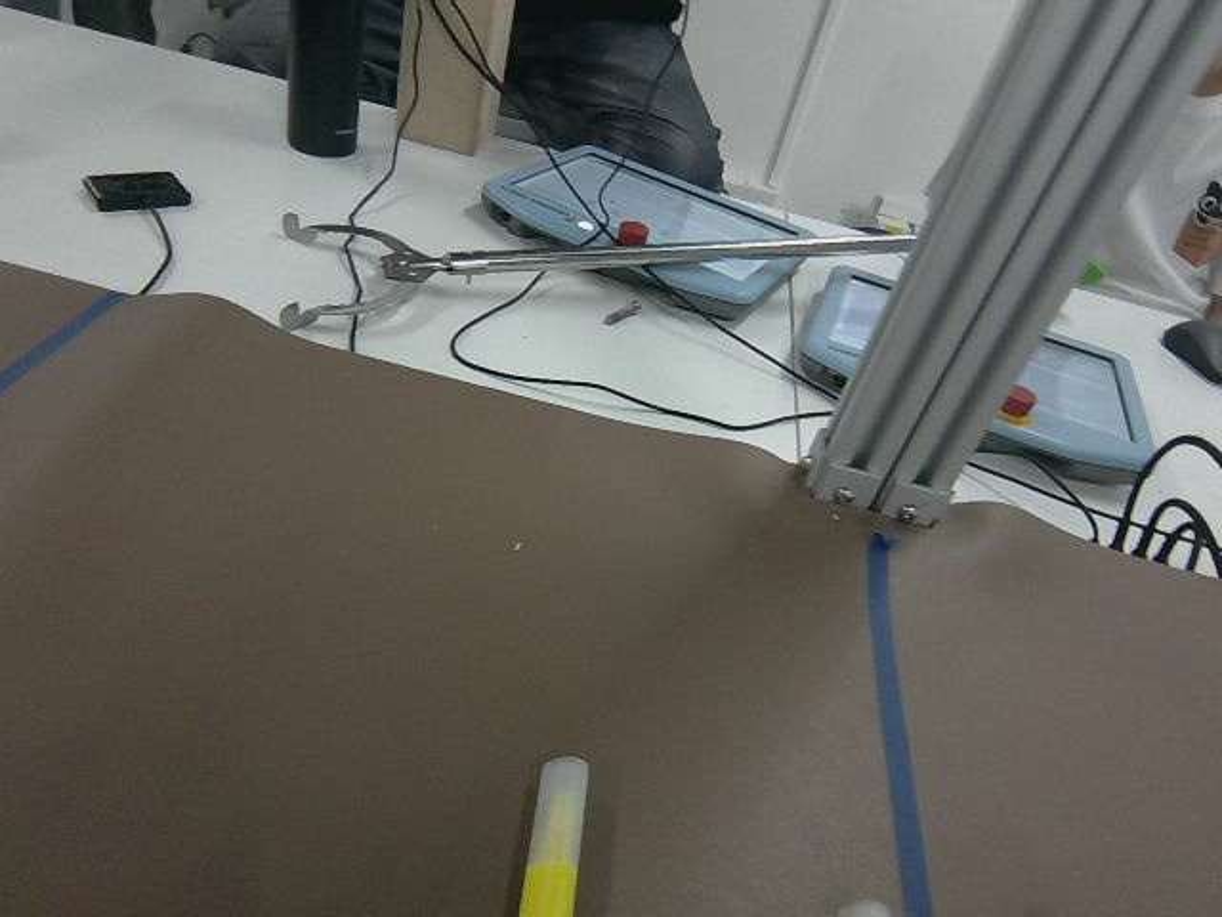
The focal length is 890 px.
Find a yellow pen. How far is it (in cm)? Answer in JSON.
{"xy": [548, 889], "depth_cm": 26.0}
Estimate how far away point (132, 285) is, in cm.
65.8
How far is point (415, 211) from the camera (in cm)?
85.7
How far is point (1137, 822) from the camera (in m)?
0.331
